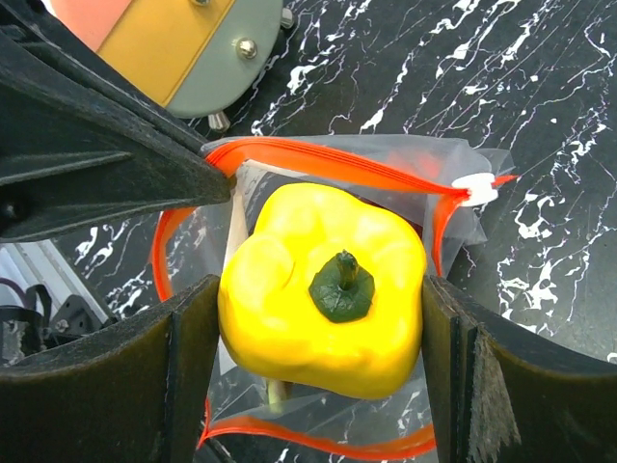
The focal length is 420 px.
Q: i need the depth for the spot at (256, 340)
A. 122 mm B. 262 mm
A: A.
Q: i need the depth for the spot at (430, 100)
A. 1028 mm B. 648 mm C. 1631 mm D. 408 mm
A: D.
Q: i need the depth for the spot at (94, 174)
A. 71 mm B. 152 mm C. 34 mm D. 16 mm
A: B.
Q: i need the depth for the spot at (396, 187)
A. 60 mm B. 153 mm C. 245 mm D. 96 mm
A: B.
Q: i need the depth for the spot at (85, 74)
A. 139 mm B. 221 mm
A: A.
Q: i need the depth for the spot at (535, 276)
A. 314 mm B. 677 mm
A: A.
